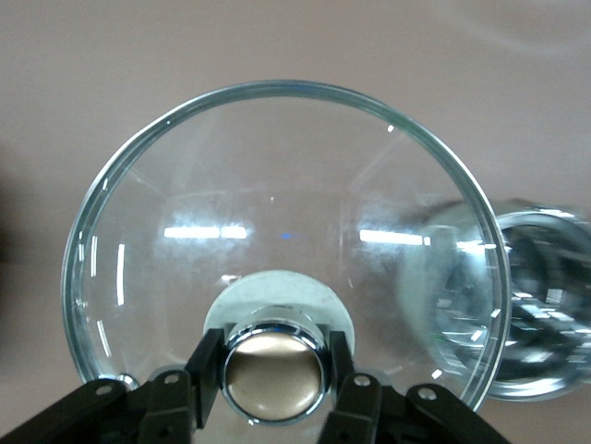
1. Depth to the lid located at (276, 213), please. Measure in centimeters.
21.7
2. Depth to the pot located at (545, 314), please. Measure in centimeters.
46.7
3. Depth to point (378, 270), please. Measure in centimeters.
24.6
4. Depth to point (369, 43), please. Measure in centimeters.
51.6
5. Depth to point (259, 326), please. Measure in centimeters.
13.8
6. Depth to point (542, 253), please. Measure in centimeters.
45.9
